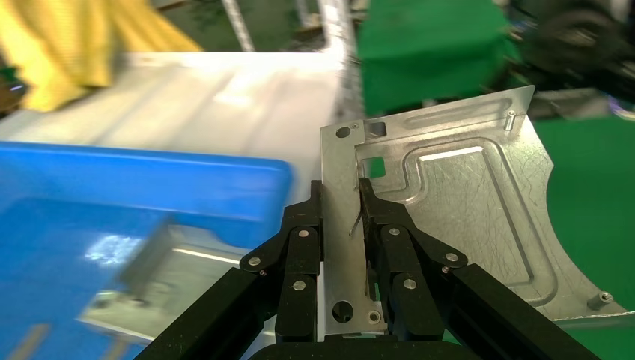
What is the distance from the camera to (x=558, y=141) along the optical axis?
668mm

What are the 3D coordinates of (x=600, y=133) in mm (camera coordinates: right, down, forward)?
(571, -101, 652)

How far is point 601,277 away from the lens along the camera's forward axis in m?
0.458

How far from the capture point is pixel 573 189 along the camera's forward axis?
57.6cm

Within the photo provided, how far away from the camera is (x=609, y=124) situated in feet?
2.179

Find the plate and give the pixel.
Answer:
[464, 217]

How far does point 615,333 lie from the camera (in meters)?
0.407

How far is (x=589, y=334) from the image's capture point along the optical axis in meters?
0.414

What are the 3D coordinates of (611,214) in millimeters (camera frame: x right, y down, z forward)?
(474, 49, 523)

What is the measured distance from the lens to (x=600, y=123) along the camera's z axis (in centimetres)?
67.3

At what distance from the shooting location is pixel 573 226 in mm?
525
